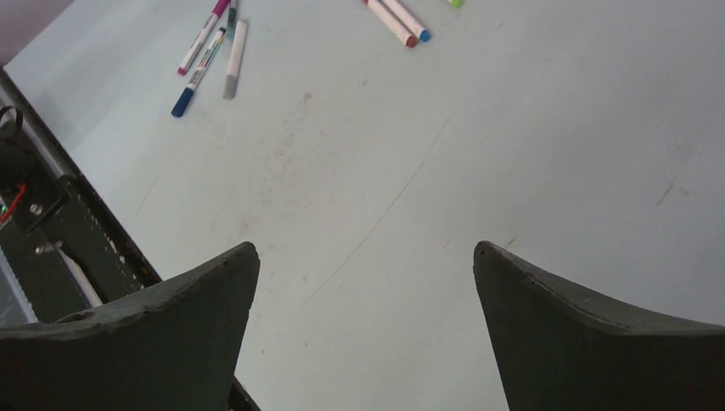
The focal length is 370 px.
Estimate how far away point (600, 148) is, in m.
0.344
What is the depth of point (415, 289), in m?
0.343
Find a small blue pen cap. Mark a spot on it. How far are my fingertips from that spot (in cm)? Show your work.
Where the fingertips would meet: at (363, 250), depth: about 14.9 cm
Small blue pen cap: at (179, 107), depth: about 47.4 cm
Forward = object depth - fingertip depth = 47.4 - 14.9 = 32.5 cm
Right of the fingertips: about -24.0 cm
Down from the fingertips: about -14.6 cm
Total distance = sqrt(forward^2 + right^2 + down^2) = sqrt(32.5^2 + (-24.0)^2 + (-14.6)^2) = 43.0 cm
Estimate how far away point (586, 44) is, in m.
0.380
